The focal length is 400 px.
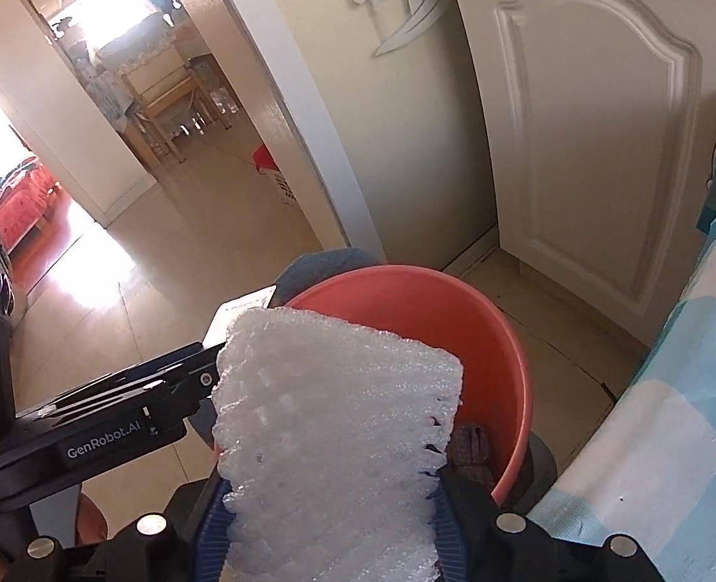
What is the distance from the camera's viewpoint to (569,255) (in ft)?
2.10

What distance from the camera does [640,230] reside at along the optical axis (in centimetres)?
46.0

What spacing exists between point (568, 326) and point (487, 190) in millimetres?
340

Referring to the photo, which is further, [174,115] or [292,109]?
[174,115]

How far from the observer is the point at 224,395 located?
10.0 centimetres

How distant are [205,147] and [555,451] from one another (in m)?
2.33

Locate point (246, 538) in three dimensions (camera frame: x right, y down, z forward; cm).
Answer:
(-2.8, 6.2, 8.3)

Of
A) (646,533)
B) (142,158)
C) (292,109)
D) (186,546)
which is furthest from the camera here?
(142,158)

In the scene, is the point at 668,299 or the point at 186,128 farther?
the point at 186,128

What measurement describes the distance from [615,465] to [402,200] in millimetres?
649

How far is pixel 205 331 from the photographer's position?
114.0cm

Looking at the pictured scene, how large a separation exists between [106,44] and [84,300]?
1390 mm

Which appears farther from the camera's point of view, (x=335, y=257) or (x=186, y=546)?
(x=335, y=257)

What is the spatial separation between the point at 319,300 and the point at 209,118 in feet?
8.20

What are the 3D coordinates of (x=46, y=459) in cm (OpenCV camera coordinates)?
(-9.5, 4.8, 8.4)

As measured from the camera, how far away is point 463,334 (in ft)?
0.94

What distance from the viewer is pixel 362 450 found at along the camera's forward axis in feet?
0.30

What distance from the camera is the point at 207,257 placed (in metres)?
1.39

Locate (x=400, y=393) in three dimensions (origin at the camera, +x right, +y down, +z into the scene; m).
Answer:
(0.011, 0.027, 0.102)

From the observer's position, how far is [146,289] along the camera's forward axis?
1419 millimetres

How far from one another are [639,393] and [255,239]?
132.2 centimetres

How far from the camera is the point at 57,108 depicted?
60.71 inches

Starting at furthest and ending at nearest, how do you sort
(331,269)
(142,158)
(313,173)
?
(142,158) → (313,173) → (331,269)
